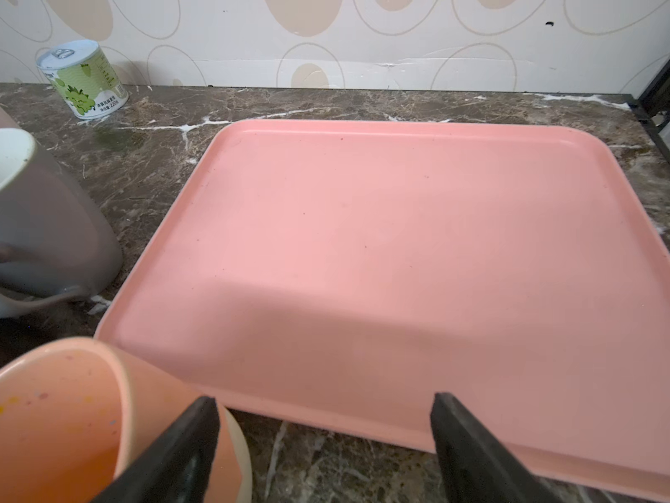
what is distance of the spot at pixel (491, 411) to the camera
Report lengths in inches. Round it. It's roughly 6 inches from the lens.
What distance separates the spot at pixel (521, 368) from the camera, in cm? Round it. Looks like 17 centimetres.
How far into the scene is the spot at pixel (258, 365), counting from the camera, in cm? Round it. Roughly 18 centimetres from the viewpoint.
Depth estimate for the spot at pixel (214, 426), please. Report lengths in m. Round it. The camera is 0.09 metres from the spot at pixel (214, 426).
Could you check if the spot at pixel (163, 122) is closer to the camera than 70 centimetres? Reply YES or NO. YES
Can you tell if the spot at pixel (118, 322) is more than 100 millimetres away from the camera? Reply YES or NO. YES
